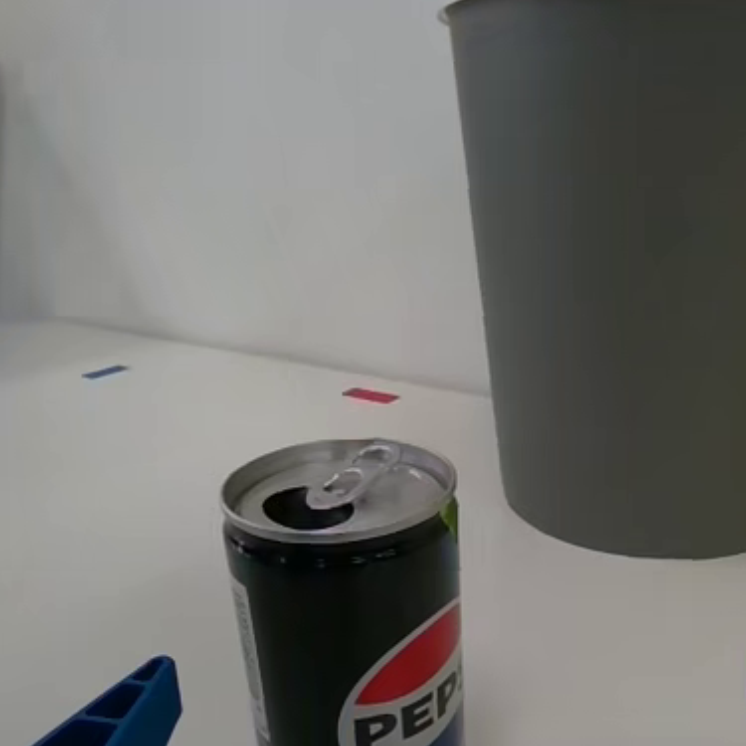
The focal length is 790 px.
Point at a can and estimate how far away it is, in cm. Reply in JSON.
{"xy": [345, 587], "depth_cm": 15.5}
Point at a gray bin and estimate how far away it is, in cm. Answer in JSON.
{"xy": [677, 229], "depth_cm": 28.5}
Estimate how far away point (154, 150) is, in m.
0.693
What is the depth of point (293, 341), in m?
0.671
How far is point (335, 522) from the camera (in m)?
0.162
